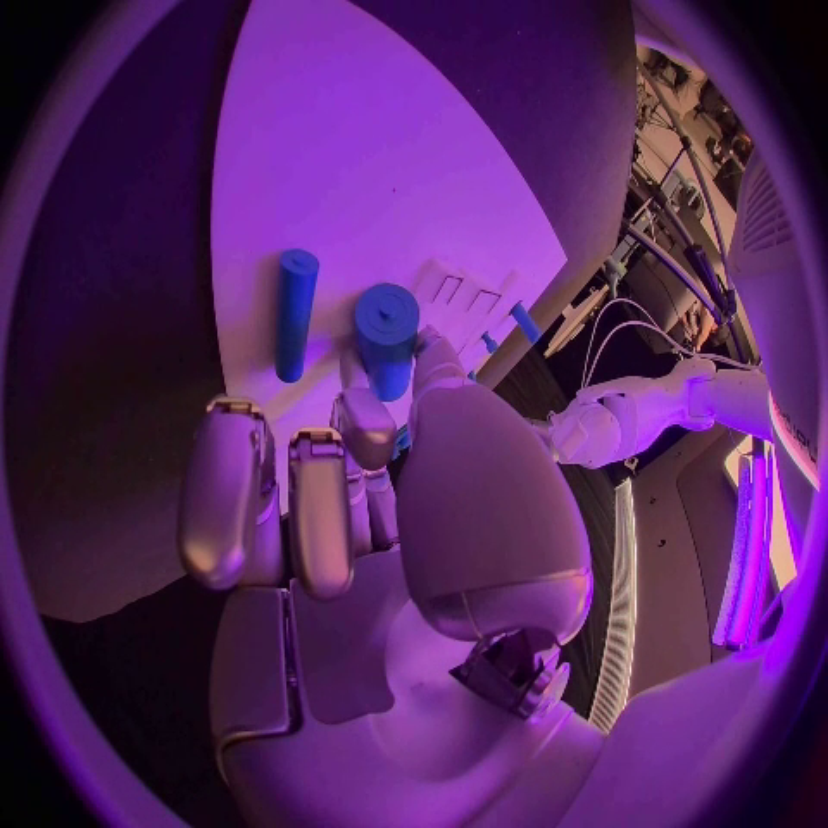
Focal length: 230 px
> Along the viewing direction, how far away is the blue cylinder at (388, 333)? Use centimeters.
11 cm
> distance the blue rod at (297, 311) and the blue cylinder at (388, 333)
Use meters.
0.04 m
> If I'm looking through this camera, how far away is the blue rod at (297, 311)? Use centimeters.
8 cm
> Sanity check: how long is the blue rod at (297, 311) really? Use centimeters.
5 cm
